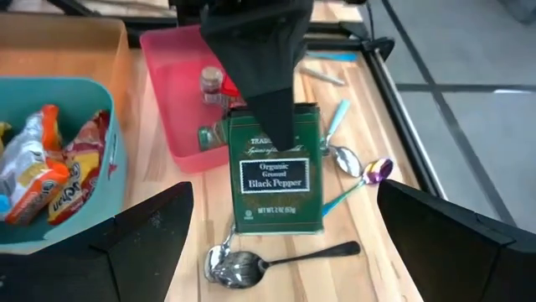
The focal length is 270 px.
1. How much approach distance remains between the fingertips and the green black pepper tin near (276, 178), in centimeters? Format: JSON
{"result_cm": 5.3}
